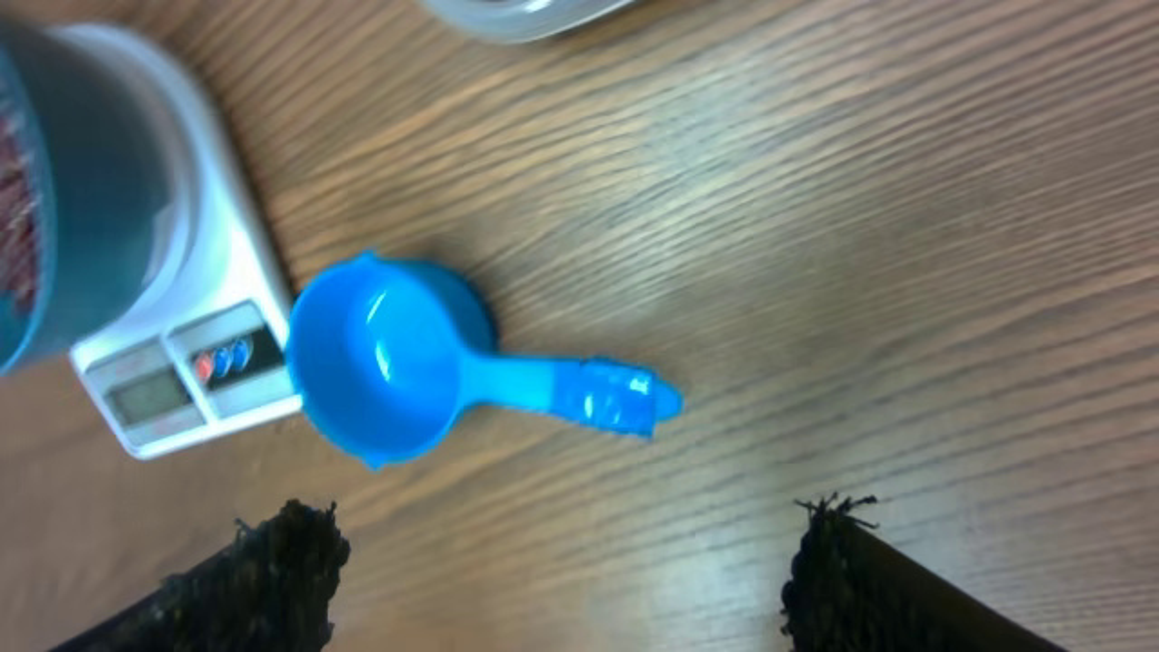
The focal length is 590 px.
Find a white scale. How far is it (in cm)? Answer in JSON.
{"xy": [183, 373], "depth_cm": 32.2}
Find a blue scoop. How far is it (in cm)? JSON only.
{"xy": [395, 363], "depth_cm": 29.0}
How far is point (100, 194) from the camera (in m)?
0.228
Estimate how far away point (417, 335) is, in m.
0.287
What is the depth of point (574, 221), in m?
0.260
